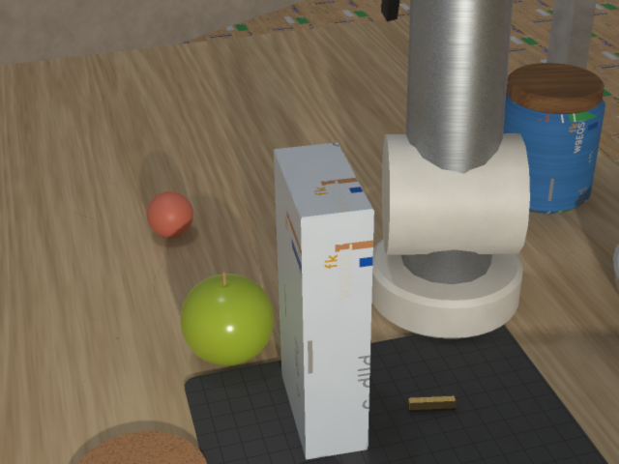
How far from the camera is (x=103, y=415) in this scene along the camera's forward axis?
635 millimetres

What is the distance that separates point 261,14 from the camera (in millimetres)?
3767

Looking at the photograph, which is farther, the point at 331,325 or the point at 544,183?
the point at 544,183

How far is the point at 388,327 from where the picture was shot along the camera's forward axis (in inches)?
28.05

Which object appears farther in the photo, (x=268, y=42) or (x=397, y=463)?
(x=268, y=42)

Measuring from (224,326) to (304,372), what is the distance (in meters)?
0.10

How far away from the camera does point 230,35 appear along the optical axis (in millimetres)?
3579

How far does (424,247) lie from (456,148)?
0.08 metres

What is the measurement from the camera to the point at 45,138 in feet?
3.26

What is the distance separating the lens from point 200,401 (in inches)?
25.26

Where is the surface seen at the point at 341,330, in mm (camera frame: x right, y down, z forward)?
(19, 57, 545)

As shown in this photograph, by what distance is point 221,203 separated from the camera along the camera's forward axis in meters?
0.87

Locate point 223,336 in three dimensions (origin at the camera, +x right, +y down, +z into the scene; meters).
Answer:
(-0.058, 0.071, 0.637)

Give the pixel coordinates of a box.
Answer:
(324, 296)

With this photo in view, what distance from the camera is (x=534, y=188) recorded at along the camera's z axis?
0.83 m

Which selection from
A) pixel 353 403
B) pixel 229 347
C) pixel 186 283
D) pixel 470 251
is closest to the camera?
pixel 353 403

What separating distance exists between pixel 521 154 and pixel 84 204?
0.42 metres

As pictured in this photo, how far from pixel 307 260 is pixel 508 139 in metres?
0.23
